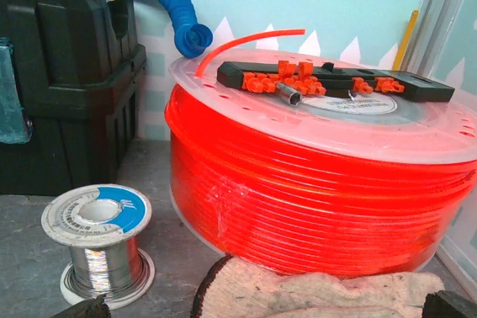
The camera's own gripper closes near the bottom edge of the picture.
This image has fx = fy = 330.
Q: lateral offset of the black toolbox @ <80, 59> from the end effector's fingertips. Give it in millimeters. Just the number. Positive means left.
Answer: 133
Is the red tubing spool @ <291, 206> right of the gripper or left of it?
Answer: right
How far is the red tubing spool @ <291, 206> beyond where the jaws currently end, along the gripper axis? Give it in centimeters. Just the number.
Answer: 13.0
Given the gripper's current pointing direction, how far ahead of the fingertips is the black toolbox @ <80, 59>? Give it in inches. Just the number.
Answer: 7.3
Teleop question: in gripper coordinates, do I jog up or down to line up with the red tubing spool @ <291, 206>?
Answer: down
